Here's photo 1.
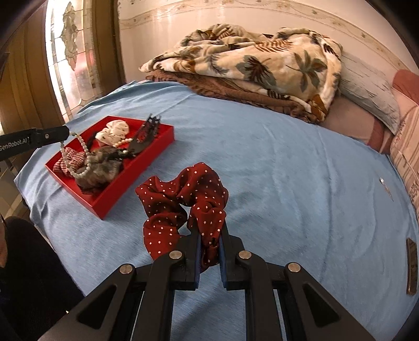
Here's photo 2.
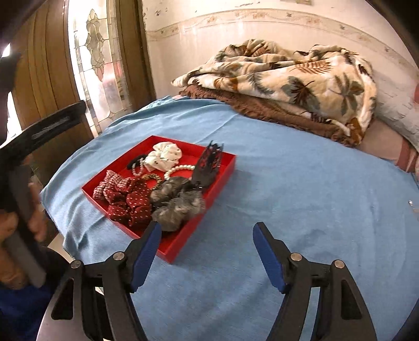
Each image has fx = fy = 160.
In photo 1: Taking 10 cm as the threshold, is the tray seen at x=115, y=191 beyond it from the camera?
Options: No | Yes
Yes
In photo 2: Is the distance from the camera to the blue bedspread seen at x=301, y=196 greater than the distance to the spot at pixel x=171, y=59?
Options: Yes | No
No
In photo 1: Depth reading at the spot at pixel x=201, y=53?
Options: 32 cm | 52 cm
52 cm
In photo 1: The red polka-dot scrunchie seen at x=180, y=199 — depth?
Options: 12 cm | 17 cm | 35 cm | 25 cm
12 cm
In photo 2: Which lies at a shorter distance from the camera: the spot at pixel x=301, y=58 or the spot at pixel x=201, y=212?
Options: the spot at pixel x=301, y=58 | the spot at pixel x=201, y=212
the spot at pixel x=201, y=212
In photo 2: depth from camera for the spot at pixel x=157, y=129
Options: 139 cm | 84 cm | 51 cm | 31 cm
51 cm
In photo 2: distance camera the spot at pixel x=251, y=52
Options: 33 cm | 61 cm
61 cm
